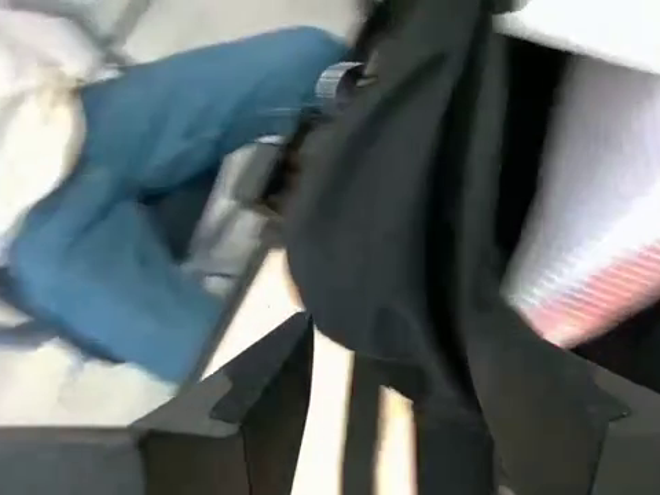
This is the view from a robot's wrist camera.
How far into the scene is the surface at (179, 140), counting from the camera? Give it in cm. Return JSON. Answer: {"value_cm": 46.0}
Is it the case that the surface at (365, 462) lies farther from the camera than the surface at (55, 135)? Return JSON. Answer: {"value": false}
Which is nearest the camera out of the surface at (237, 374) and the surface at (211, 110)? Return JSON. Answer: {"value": "surface at (237, 374)"}
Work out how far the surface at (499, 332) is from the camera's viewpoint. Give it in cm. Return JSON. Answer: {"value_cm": 8.9}
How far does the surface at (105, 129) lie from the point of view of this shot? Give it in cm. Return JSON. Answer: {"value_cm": 46.6}
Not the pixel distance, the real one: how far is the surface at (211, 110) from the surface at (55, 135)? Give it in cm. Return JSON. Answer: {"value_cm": 15.5}
